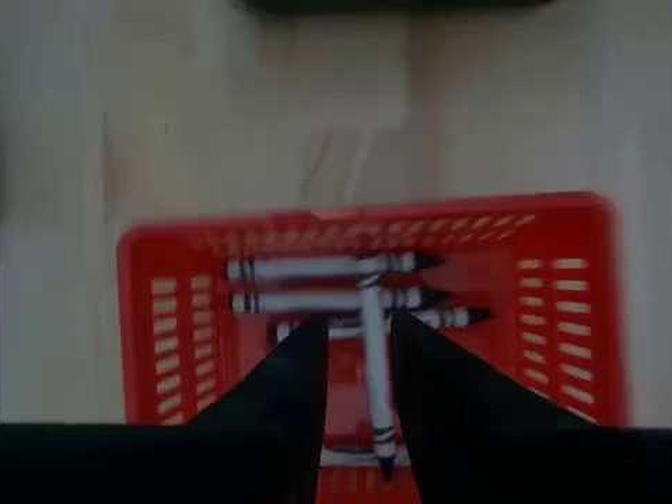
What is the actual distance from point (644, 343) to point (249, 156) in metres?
0.177

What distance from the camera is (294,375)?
0.072m

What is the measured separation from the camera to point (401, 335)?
96 millimetres

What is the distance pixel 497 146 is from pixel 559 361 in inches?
3.43

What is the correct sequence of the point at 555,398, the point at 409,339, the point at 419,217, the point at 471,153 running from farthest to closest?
the point at 471,153, the point at 555,398, the point at 419,217, the point at 409,339

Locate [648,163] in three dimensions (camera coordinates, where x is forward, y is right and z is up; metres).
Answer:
(0.185, 0.124, 0.035)

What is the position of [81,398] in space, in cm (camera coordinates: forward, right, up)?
(19.8, -11.4, -6.6)

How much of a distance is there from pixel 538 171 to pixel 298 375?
0.154m

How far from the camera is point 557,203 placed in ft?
0.438

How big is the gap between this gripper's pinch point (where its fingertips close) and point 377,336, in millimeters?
75

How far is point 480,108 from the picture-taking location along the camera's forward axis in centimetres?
19.0

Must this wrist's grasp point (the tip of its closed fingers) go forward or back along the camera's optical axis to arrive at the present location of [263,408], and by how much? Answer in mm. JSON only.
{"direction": "back", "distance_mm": 48}

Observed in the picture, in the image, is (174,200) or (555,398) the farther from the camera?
(174,200)

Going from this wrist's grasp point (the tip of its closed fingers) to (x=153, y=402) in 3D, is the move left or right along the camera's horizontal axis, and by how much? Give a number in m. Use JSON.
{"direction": "left", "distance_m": 0.066}

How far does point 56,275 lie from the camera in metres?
0.200

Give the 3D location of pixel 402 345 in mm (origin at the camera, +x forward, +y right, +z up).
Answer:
(94, 14, -19)

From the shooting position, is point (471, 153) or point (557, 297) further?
point (471, 153)

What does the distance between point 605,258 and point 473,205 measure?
0.040 m

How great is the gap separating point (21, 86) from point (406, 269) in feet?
0.641

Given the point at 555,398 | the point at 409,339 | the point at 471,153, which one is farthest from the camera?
the point at 471,153

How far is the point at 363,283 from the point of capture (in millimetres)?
181

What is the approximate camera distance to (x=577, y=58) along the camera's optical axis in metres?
0.188

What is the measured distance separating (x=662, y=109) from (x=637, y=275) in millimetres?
66

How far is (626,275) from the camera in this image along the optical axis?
184 millimetres

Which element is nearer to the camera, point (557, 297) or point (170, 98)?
point (557, 297)

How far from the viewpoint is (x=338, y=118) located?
0.638 ft

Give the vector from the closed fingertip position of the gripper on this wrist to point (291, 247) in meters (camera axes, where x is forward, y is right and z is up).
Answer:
(0.065, -0.022, 0.021)
